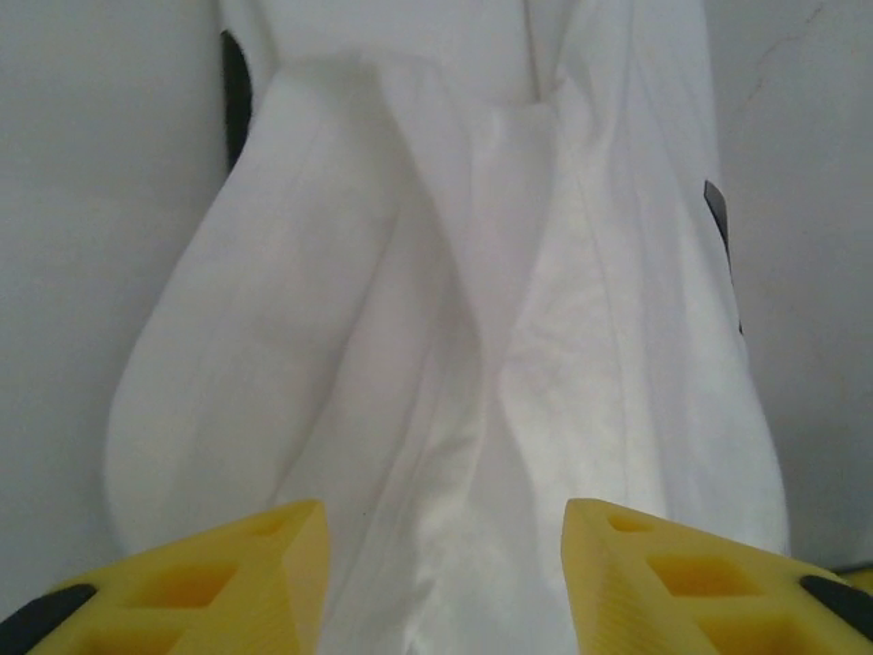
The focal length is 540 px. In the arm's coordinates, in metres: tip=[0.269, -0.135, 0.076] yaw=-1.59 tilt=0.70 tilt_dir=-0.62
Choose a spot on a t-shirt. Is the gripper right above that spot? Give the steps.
T-shirt: at (450, 300)
Where the gripper would land: (358, 479)
Error right in the picture ≈ 0.028 m
Error up in the picture ≈ 0.050 m
Picture right, in the arm's axes = (cos(yaw), sin(yaw)) = (cos(-1.59), sin(-1.59)) = (-0.019, -1.000)
Picture up, in the arm's axes = (-sin(yaw), cos(yaw)) = (1.000, -0.019)
Move = error right · picture right + error up · picture up = 0.028 · (-0.019, -1.000) + 0.050 · (1.000, -0.019) = (0.049, -0.029) m
Goal = tip + move = (0.269, -0.135) + (0.049, -0.029) = (0.318, -0.164) m
Distance to move = √(0.049² + (-0.029)²) = 0.057 m
Lined up (within 0.02 m)? 0.057 ≥ 0.02, so no
